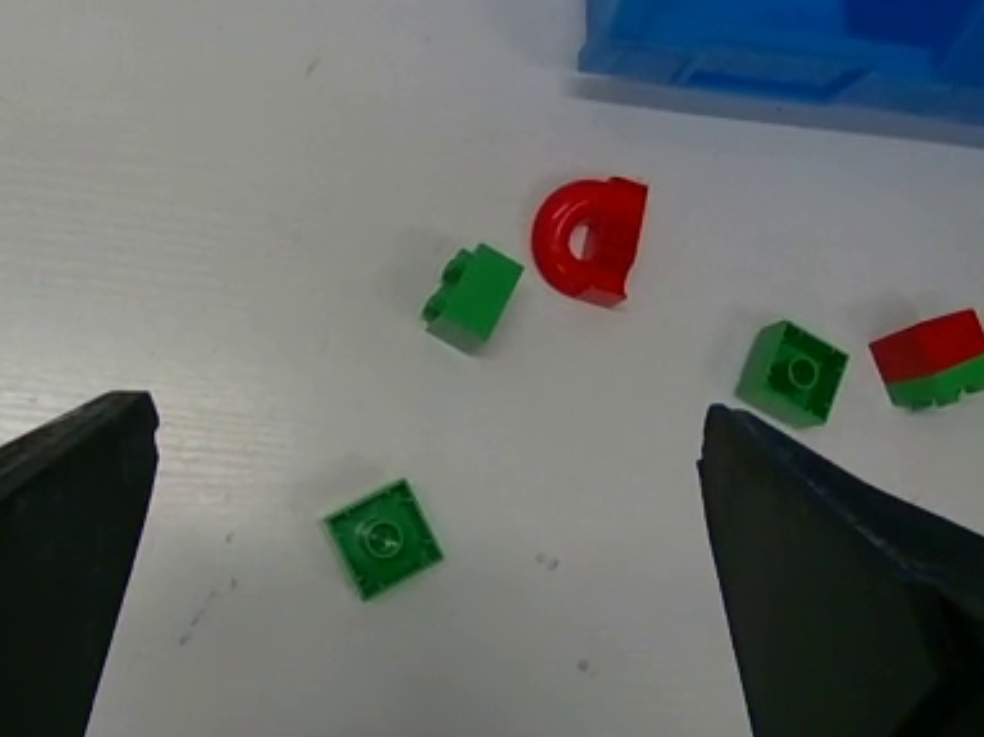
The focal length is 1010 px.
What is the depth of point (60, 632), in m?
0.116
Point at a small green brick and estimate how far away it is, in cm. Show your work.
Location: (797, 371)
Edges: (751, 355), (837, 397)
Span in the image = √((837 - 751)² + (397 - 355)²) = 96 px
Real span ≈ 3.7 cm
Depth = focal length × real span / span in the image = 1010 × 3.7 / 96 = 38.9 cm
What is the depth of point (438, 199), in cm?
39.8
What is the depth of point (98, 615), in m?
0.128
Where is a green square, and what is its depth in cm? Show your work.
Location: (386, 543)
Edges: (364, 499), (404, 579)
Span in the image = √((404 - 364)² + (579 - 499)²) = 89 px
Real span ≈ 3.3 cm
Depth = focal length × real span / span in the image = 1010 × 3.3 / 89 = 37.4 cm
